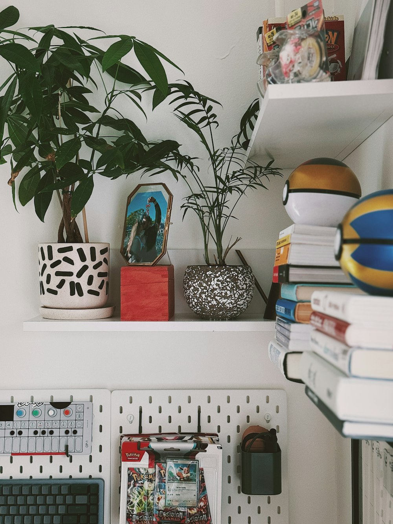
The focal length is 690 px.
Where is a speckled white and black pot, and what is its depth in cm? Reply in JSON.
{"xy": [74, 275], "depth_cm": 127.0}
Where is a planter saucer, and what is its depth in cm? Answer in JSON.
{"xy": [76, 313], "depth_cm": 127.1}
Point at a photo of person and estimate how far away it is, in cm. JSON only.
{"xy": [146, 223], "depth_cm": 130.7}
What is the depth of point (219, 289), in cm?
124.4
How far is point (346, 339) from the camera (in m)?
0.818
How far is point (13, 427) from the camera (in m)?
1.392
